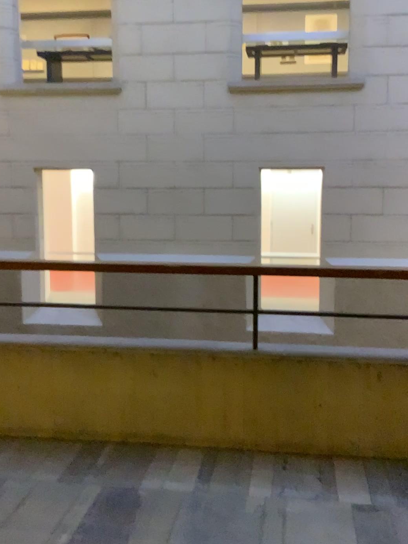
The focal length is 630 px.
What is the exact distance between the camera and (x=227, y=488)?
2839 mm

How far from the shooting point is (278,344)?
3190 mm

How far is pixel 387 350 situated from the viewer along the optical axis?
3.12 m

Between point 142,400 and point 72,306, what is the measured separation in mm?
635

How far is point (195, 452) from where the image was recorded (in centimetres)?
318

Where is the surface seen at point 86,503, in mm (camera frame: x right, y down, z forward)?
(-493, 974, 2706)

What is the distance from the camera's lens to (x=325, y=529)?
8.25ft

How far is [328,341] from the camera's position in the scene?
3185 mm

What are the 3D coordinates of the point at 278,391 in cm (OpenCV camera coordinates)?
(37, 60, 321)

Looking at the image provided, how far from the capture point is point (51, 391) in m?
3.38

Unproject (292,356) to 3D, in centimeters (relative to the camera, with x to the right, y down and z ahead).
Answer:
(44, 42, 317)

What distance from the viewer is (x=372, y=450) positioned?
3161 millimetres

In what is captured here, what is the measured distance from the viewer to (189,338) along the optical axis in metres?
3.25
